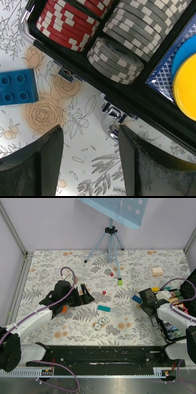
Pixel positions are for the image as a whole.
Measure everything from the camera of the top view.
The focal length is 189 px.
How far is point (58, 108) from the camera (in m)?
0.184
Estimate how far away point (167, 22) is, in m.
0.114
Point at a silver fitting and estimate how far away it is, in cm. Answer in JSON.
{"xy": [111, 115], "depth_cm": 14.5}
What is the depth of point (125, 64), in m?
0.121
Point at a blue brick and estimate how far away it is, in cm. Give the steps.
Location: (4, 87)
Opposite edges: (2, 72), (6, 104)
Apparent size = sqrt((6 - 2)**2 + (104 - 72)**2) = 32 px
Physical size ~ 3.1 cm
Depth = focal length * physical size / apparent size = 189 * 3.1 / 32 = 18.3 cm
